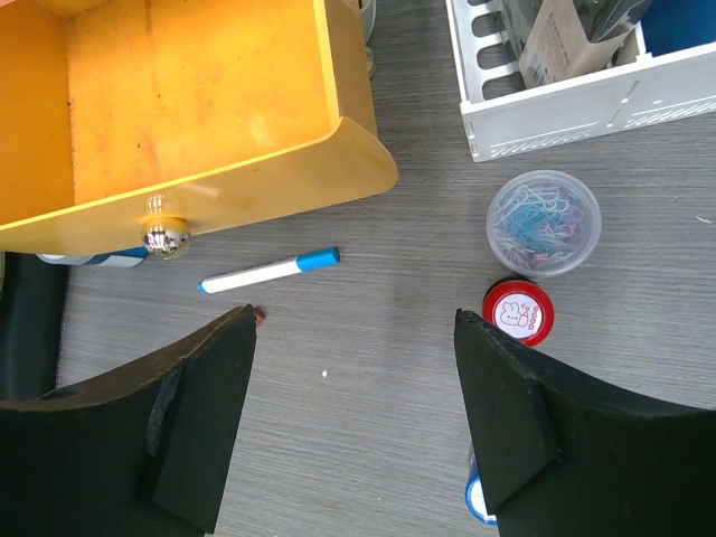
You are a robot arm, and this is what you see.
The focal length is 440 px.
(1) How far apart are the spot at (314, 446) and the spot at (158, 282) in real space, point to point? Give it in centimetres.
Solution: They're about 20 centimeters apart.
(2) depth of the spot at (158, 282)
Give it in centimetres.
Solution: 38 centimeters.
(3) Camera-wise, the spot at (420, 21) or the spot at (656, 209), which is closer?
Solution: the spot at (656, 209)
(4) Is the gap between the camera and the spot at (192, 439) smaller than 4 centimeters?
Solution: No.
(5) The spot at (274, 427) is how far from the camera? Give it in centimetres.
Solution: Roughly 34 centimeters from the viewpoint.
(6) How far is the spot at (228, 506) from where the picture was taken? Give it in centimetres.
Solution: It's 35 centimeters away.
